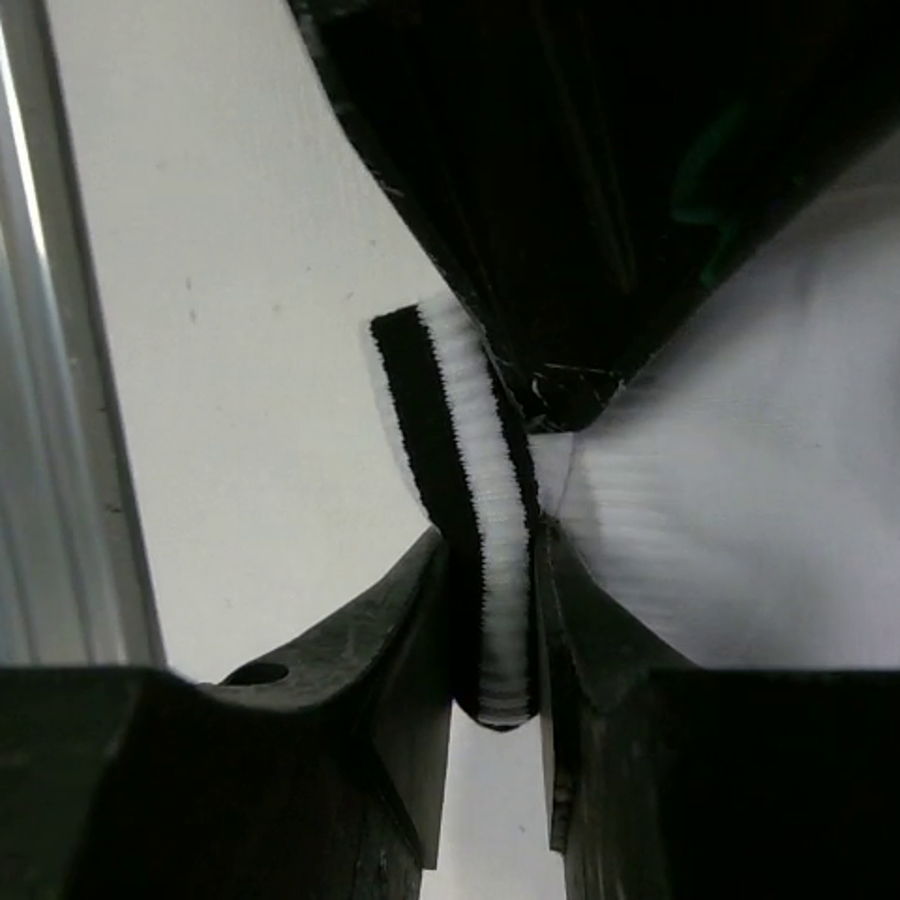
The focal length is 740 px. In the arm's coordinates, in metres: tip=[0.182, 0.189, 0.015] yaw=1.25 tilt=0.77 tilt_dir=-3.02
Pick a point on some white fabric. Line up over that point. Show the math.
White fabric: at (855, 473)
Going straight down, the gripper lands at: (515, 525)
Error right in the image ≈ 0.065 m
Error up in the image ≈ 0.019 m
Image right, in the arm's axes = (cos(yaw), sin(yaw)) = (cos(1.25), sin(1.25)) = (0.315, 0.949)
Image up, in the arm's axes = (-sin(yaw), cos(yaw)) = (-0.949, 0.315)
Move = error right * image right + error up * image up = 0.065 * (0.315, 0.949) + 0.019 * (-0.949, 0.315) = (0.002, 0.068) m
Target = tip + move = (0.182, 0.189) + (0.002, 0.068) = (0.184, 0.257) m
Length of the move = sqrt(0.002^2 + 0.068^2) = 0.068 m
Lined up before the move (within 0.02 m)? 0.068 >= 0.02, so no
